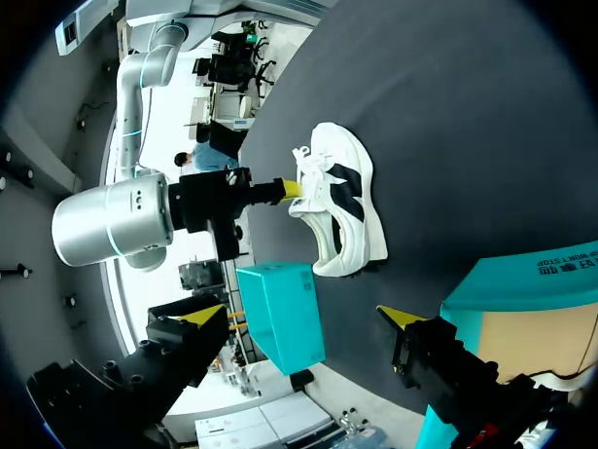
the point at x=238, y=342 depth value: 2.5 meters
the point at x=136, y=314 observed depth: 2.2 meters
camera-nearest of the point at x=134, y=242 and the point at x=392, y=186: The point at x=134, y=242
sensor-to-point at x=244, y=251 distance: 3.2 meters
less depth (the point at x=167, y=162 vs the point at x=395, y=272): The point at x=395, y=272
